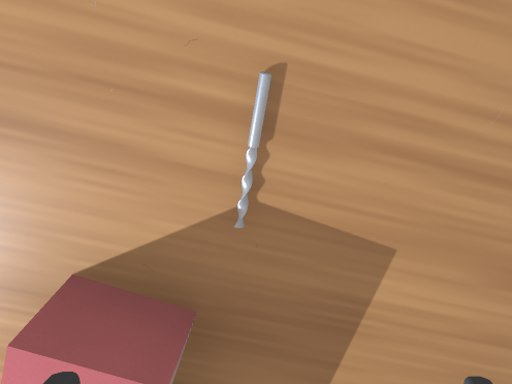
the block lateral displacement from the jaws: left 0.054 metres
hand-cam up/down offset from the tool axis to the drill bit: up 0.033 metres
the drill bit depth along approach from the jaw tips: 0.070 metres
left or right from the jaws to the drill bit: left
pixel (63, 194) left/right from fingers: left 0.077 metres
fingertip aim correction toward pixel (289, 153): right 0.000 metres and up 0.028 metres
